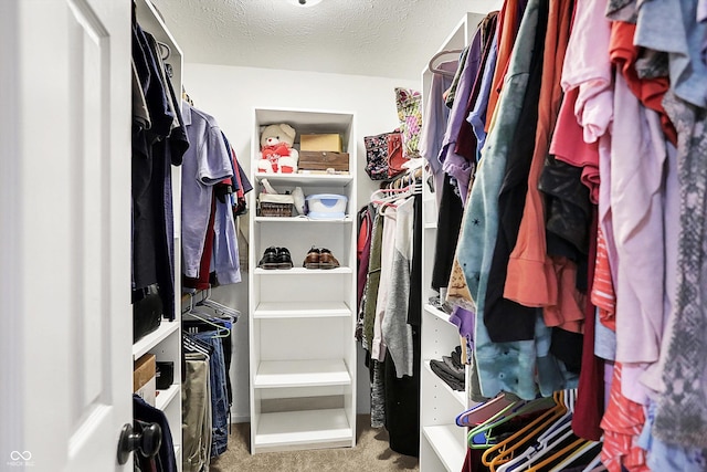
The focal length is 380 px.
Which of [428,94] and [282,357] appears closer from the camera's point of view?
[428,94]

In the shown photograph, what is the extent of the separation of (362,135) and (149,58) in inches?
66.0

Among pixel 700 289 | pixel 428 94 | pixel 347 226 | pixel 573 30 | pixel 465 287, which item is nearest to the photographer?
pixel 700 289

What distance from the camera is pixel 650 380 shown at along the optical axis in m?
0.49

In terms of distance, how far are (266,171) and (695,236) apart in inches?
75.9

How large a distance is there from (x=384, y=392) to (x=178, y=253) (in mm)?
1311

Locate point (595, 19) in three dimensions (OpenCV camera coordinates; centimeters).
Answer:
(36, -32, 57)

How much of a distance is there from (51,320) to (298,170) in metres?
1.81

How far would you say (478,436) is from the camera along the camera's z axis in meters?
1.13

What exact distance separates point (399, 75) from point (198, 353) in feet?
6.77

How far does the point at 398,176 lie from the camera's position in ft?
7.43

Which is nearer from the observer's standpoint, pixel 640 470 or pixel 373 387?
pixel 640 470

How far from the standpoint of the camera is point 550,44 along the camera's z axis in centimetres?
68

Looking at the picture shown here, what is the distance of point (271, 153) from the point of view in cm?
218

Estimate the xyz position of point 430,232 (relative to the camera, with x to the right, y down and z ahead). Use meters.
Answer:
(0.33, -0.01, 1.64)

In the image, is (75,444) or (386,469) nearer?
(75,444)

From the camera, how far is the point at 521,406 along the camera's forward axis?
1093 millimetres

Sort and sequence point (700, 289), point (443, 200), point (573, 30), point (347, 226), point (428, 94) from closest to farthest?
point (700, 289) → point (573, 30) → point (443, 200) → point (428, 94) → point (347, 226)

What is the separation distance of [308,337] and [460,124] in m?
1.97

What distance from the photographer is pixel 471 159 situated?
963 mm

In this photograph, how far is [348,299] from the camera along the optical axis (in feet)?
7.80

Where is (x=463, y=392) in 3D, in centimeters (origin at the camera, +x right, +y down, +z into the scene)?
(40, 57, 138)

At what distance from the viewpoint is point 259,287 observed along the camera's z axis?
8.07 ft
